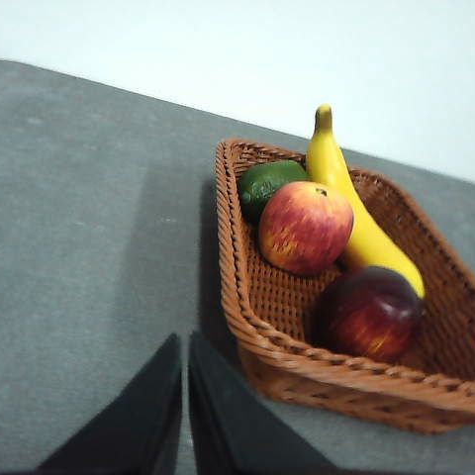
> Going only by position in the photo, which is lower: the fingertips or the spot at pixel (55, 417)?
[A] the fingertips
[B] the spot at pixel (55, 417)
B
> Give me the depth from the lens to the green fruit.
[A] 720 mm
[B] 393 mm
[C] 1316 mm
B
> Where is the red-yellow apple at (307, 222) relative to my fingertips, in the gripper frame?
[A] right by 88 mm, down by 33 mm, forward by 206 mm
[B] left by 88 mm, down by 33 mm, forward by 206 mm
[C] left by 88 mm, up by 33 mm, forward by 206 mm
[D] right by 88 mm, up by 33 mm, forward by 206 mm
A
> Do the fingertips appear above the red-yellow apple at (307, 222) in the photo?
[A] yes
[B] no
B
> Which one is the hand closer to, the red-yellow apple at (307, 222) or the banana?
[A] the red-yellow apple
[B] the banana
A
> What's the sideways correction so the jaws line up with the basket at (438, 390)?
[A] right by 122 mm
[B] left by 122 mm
A
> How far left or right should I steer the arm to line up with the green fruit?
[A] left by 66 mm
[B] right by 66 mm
B
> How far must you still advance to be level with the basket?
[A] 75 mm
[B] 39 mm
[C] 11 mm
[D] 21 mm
A
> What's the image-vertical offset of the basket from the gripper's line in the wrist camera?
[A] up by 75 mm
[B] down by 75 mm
B
